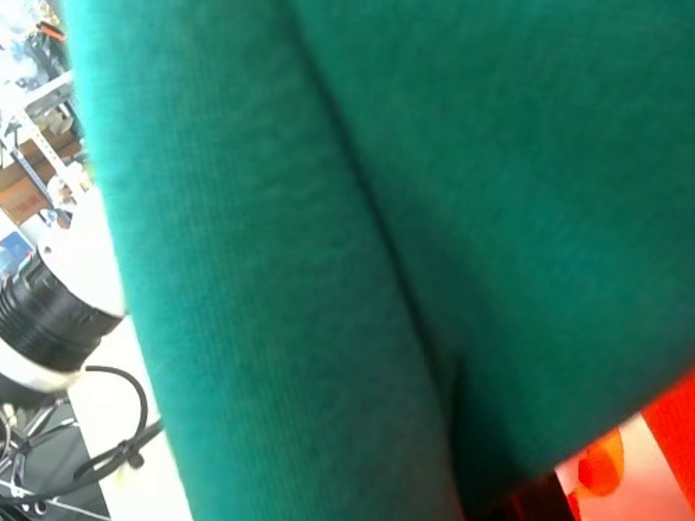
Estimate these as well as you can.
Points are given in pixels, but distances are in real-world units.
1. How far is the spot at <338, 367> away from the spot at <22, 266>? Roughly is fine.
roughly 26 centimetres
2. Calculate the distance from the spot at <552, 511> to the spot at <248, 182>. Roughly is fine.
Estimated: 5 centimetres.
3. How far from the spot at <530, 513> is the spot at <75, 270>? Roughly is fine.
Just about 24 centimetres.
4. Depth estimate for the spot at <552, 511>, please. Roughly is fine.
It's 6 centimetres away.
